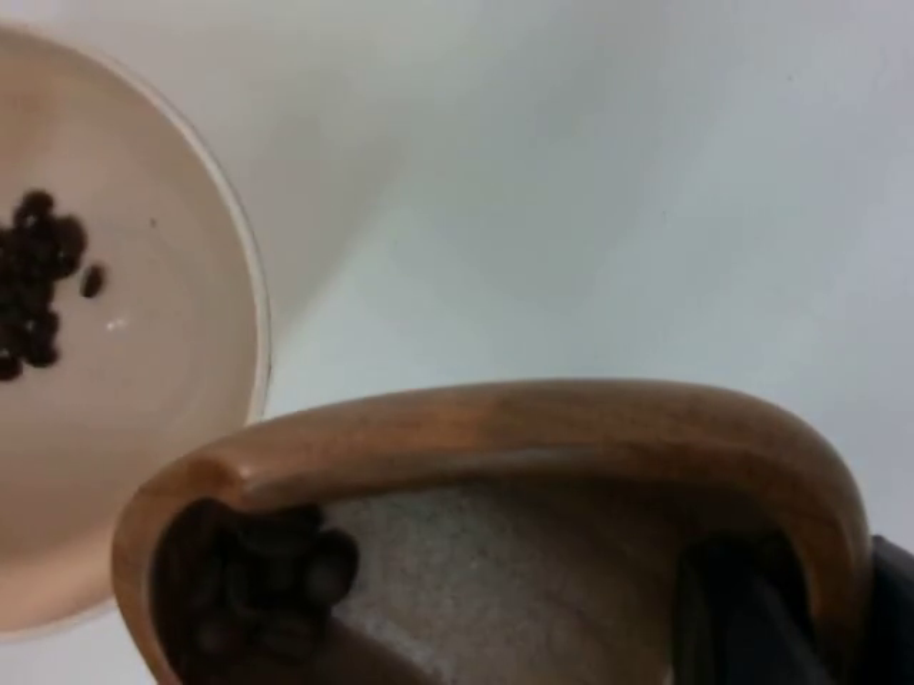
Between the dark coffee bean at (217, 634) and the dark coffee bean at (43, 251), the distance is 24 cm.
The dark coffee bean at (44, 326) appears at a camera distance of 33 cm.
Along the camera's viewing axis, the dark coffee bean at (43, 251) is 32 cm out.
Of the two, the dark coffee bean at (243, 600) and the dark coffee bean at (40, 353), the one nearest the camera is the dark coffee bean at (243, 600).
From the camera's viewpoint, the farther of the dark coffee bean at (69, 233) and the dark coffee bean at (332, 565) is the dark coffee bean at (69, 233).
